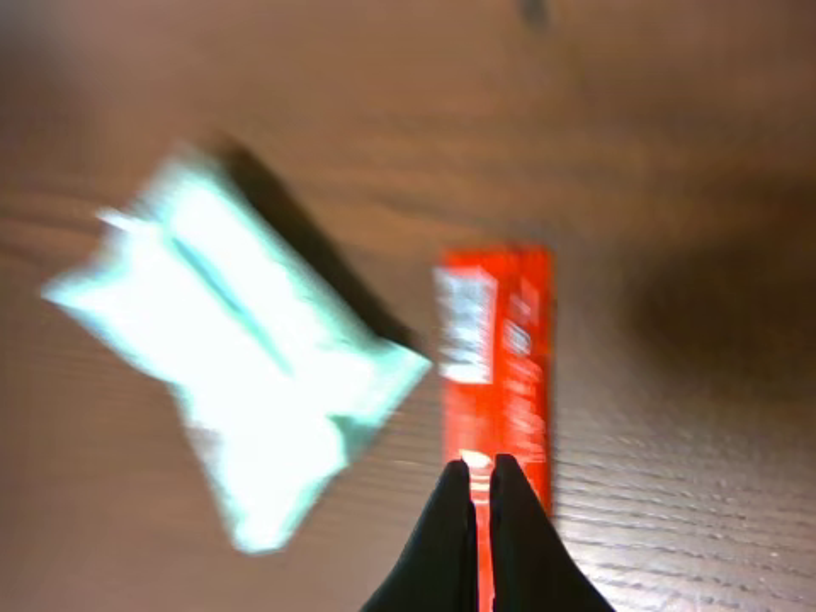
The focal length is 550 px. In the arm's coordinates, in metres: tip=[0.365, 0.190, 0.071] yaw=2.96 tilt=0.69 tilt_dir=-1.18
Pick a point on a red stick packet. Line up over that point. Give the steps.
Red stick packet: at (497, 294)
Where the gripper would land: (576, 453)
Offset right in the picture ≈ -0.023 m
Offset up in the picture ≈ 0.049 m
Picture right, in the arm's axes = (cos(yaw), sin(yaw)) = (cos(2.96), sin(2.96)) = (-0.984, 0.181)
Picture up, in the arm's axes = (-sin(yaw), cos(yaw)) = (-0.181, -0.984)
Move = offset right · picture right + offset up · picture up = -0.023 · (-0.984, 0.181) + 0.049 · (-0.181, -0.984) = (0.014, -0.052) m
New position = tip + move = (0.365, 0.190) + (0.014, -0.052) = (0.379, 0.138) m
Length of the move = √(0.014² + (-0.052)²) = 0.054 m
Lined up before the move (within 0.02 m)? 0.054 ≥ 0.02, so no
